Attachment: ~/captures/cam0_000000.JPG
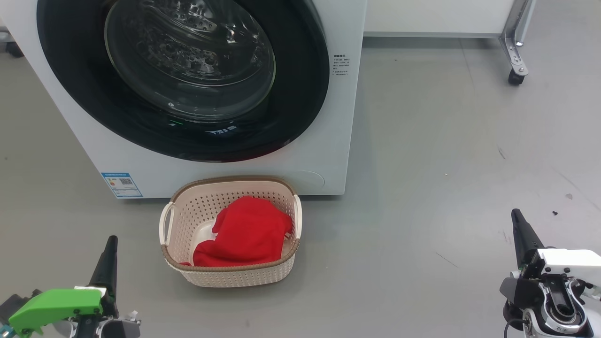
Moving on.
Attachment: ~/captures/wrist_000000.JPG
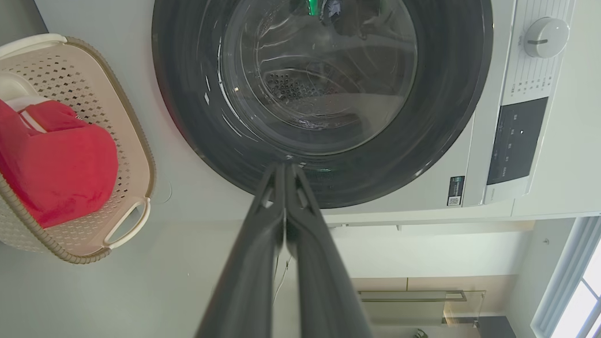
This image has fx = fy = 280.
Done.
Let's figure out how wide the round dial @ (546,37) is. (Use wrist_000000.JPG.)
5.6 cm
